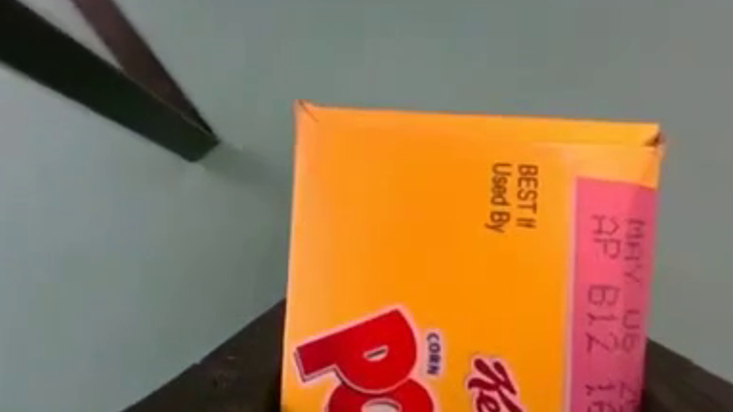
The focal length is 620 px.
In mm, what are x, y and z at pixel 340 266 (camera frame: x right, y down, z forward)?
(-3, 6, 62)

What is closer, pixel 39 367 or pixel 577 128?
pixel 577 128

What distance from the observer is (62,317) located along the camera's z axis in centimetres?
19.6

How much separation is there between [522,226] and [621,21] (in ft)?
0.536

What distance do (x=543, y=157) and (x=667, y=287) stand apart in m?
0.149

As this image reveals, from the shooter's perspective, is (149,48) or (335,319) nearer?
(335,319)

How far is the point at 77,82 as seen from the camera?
0.385 ft

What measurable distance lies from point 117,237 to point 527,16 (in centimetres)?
15.0

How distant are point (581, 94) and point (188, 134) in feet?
0.396

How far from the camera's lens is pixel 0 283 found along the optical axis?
199 mm

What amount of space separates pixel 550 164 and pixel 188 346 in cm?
15.9

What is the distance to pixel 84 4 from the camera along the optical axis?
20.7 cm

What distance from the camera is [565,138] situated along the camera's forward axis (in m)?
0.062

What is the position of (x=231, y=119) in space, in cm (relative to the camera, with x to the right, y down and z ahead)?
(-4.4, -2.8, 20.0)

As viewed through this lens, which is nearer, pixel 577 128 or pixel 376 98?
pixel 577 128

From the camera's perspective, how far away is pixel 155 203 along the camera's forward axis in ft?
0.651

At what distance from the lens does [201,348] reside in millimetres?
193

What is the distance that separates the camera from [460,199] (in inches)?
2.41

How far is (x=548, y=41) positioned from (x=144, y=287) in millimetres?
151

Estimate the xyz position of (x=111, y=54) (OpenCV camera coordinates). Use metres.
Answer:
(-0.084, -0.050, 0.205)

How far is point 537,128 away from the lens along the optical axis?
6.2 cm
